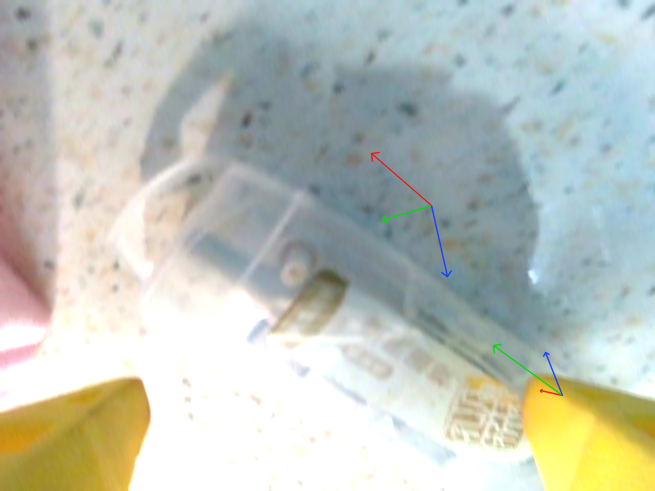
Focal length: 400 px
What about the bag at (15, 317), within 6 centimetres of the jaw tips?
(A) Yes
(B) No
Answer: (B)
